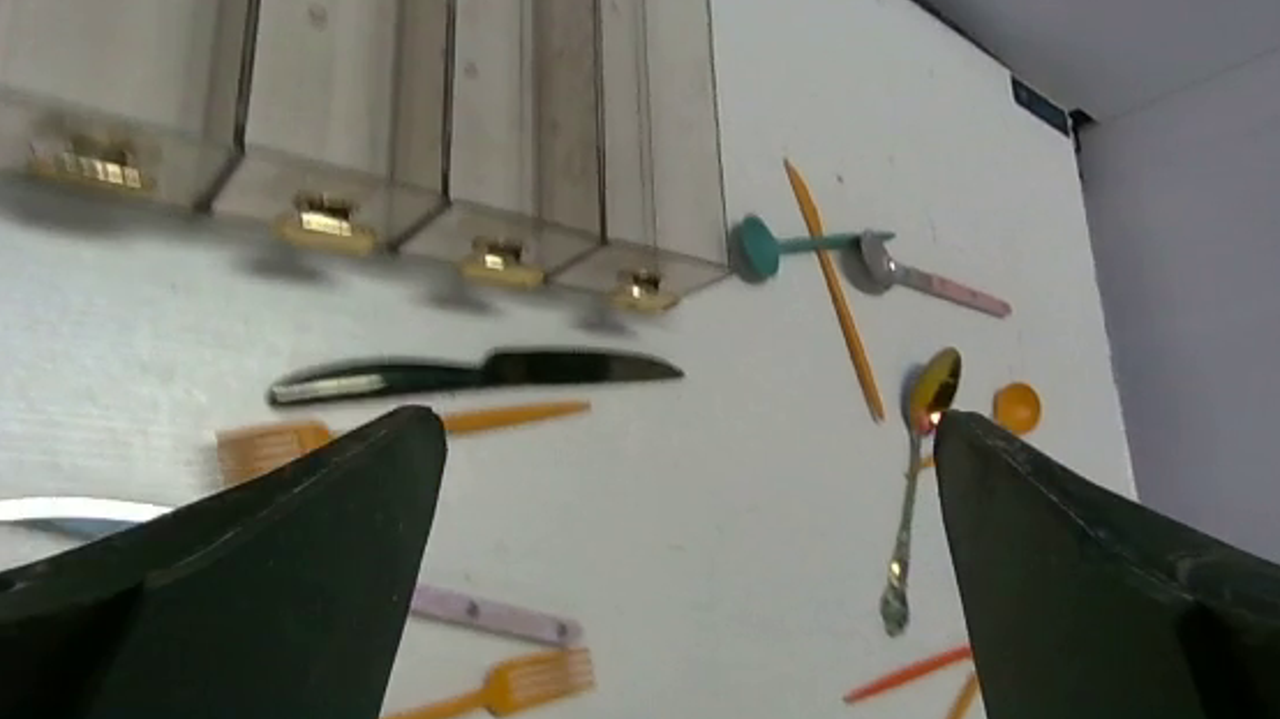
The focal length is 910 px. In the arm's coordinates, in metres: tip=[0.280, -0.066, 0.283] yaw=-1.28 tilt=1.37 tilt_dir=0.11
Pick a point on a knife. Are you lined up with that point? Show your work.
Knife: pixel (361, 377)
Where the gripper would land if lowered vertically: (210, 586)
Error right in the picture ≈ 0.040 m
Error up in the picture ≈ 0.092 m
Picture right, in the arm's axes = (cos(yaw), sin(yaw)) = (cos(-1.28), sin(-1.28)) = (0.287, -0.958)
Picture up, in the arm's axes = (-sin(yaw), cos(yaw)) = (0.958, 0.287)
Move = error right × picture right + error up × picture up = 0.040 × (0.287, -0.958) + 0.092 × (0.958, 0.287) = (0.100, -0.012) m
Goal = tip + move = (0.280, -0.066) + (0.100, -0.012) = (0.380, -0.078) m
Distance to move = √(0.100² + (-0.012)²) = 0.101 m
Lined up (within 0.02 m)? 0.101 ≥ 0.02, so no
